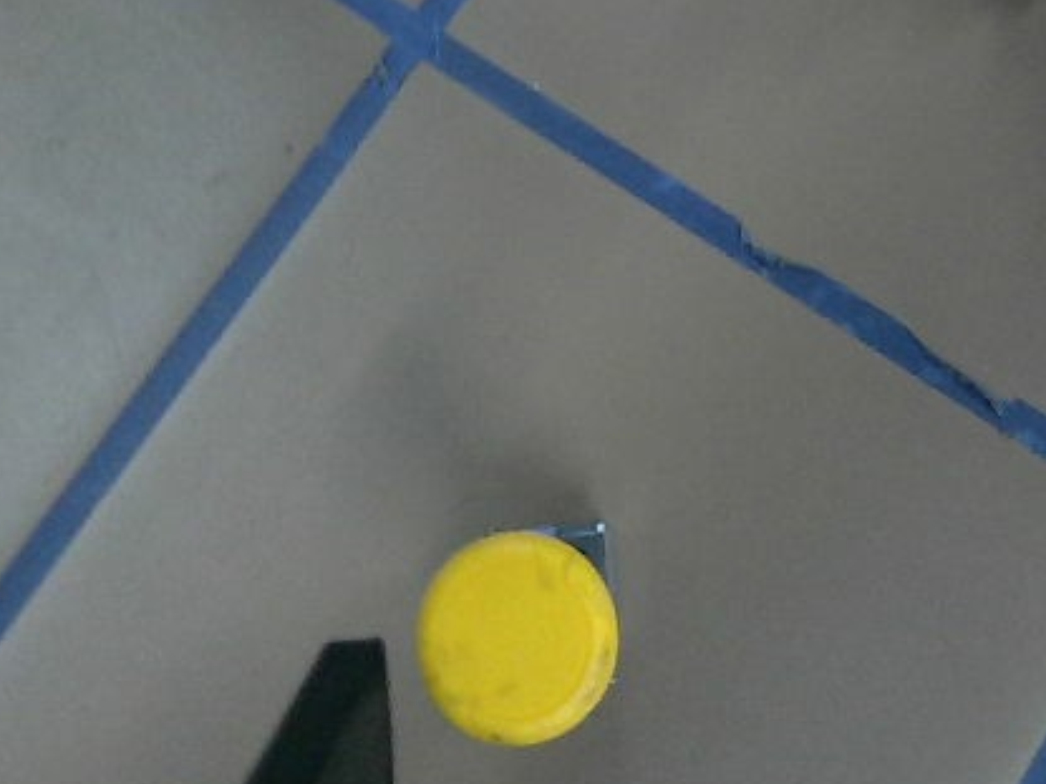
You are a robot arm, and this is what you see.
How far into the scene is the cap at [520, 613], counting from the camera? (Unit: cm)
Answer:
21.9
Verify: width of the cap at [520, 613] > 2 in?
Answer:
No.
